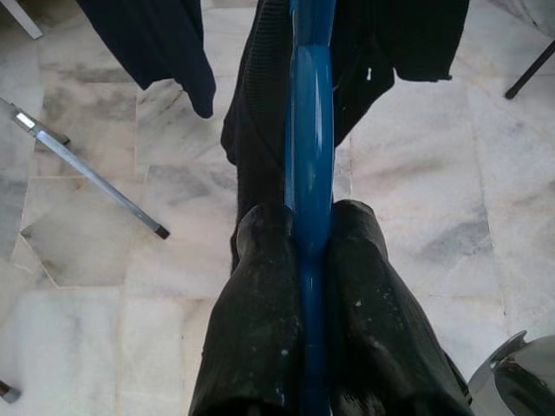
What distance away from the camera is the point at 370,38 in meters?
0.148

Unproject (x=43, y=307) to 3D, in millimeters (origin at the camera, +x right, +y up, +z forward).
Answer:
(-540, -224, 801)

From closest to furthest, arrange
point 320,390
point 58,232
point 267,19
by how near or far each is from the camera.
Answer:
point 320,390, point 267,19, point 58,232

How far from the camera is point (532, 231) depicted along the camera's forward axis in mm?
796

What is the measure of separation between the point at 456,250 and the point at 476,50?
2.049 ft

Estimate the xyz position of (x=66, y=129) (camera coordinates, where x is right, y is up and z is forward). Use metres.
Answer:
(-0.613, 0.237, 1.005)

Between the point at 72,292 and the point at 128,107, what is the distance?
21.19 inches

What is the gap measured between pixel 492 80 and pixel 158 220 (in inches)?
38.89

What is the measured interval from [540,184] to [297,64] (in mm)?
993

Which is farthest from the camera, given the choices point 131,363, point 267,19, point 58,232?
point 58,232

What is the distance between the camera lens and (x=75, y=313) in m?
0.790

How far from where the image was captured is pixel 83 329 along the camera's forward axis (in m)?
0.775

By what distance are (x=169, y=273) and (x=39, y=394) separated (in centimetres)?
36.6

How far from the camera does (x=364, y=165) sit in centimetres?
89.8

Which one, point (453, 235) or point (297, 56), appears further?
point (453, 235)

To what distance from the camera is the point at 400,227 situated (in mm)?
826

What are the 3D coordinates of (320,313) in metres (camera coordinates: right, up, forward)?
(0.009, -0.021, 0.071)

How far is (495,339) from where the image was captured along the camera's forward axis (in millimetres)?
707

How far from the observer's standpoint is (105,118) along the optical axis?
100.8 centimetres

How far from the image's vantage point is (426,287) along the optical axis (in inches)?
29.96

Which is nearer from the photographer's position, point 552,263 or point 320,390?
point 320,390

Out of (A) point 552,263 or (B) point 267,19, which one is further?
(A) point 552,263

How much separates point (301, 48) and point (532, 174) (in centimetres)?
99.3
